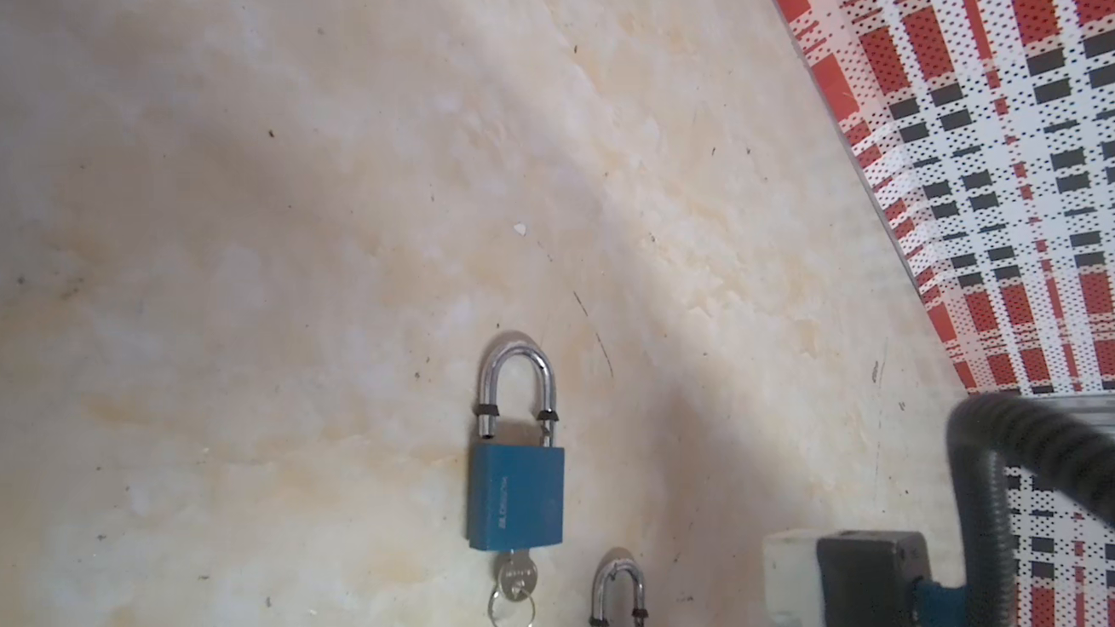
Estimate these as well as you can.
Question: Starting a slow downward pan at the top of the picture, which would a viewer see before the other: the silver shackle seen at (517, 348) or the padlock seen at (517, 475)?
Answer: the silver shackle

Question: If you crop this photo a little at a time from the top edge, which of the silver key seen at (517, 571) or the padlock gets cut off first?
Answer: the padlock

